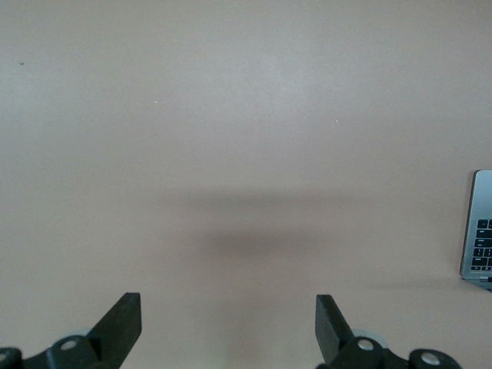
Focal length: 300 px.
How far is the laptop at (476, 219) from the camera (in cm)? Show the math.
Physical size ≈ 22.0 cm
Opposite edges: (476, 171), (476, 284)
Apparent size = 284 - 171 = 113 px
Distance = focal length * physical size / apparent size = 300 * 22.0 / 113 = 58.4 cm
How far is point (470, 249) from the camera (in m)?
0.558
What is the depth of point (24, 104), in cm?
56.2
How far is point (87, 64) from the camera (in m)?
0.541
